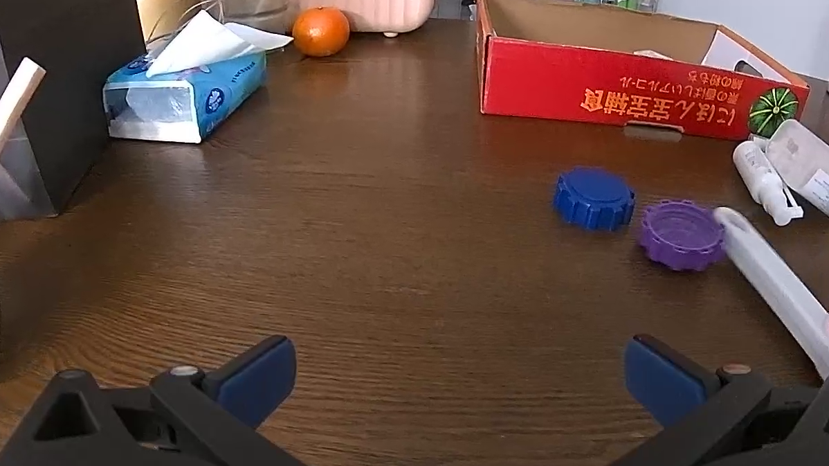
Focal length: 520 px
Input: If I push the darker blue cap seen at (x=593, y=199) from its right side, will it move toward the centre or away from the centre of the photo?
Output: toward the centre
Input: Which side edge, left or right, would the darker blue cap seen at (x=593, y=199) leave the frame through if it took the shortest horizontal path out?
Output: right
